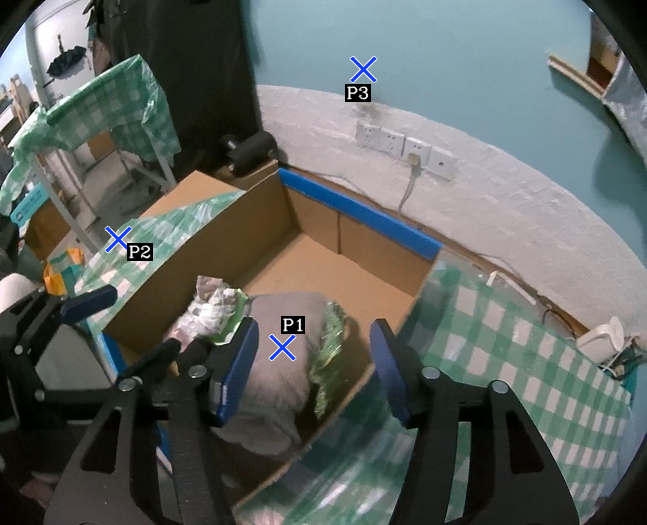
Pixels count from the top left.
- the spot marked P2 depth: 0.387 metres
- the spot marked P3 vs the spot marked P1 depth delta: 0.358 metres
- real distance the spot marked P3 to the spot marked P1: 0.749 metres
